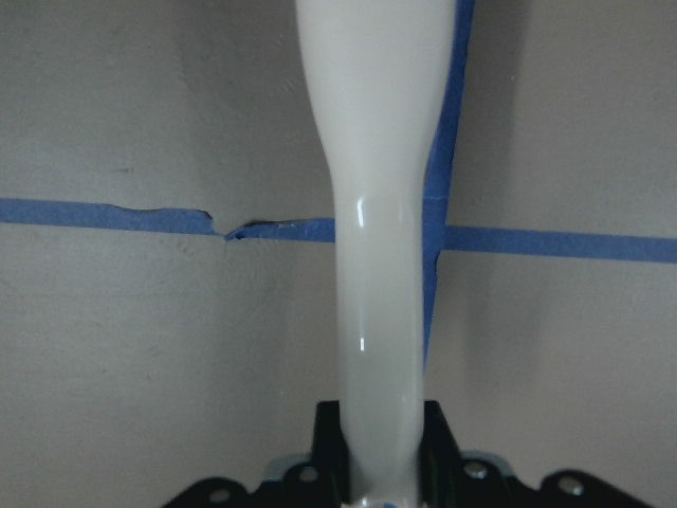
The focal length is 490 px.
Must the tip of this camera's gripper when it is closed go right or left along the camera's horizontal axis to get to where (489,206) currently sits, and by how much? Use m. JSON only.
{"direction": "right", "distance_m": 0.043}

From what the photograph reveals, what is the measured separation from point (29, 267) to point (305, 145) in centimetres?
12.2

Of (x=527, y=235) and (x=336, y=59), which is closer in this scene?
(x=336, y=59)

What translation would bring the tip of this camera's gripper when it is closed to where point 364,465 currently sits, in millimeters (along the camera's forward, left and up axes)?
(-32, 6, 3)

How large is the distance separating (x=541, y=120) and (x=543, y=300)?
0.231 ft

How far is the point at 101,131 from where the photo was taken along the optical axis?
0.579ft

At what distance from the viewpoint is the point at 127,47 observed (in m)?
0.166

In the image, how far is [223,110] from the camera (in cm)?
17.3

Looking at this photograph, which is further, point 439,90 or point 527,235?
point 527,235

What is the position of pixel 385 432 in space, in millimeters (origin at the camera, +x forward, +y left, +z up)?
(128, -12, -46)

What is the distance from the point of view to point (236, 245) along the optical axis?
191 mm

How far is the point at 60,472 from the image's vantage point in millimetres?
235

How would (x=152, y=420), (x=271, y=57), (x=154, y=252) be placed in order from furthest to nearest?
(x=152, y=420)
(x=154, y=252)
(x=271, y=57)

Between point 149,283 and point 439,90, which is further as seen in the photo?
point 149,283

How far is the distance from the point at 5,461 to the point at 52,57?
0.189m

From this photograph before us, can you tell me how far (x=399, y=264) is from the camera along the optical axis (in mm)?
125

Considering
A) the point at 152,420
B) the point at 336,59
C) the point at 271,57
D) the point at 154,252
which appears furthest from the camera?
the point at 152,420

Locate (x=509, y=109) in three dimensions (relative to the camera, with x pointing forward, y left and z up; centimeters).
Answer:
(17.0, -5.9, 5.1)

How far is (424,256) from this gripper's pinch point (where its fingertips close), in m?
0.067

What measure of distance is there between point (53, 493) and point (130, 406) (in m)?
0.071

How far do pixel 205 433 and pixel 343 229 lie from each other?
14.4cm

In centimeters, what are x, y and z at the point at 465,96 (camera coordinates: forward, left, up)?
(16.9, -4.3, 5.5)

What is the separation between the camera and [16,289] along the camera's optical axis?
0.200 m

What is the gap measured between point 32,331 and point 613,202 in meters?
0.238

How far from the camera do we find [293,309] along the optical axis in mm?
200

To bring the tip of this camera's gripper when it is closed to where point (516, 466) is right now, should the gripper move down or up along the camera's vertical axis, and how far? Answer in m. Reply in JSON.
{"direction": "down", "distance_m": 0.039}

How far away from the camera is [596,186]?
7.04 inches
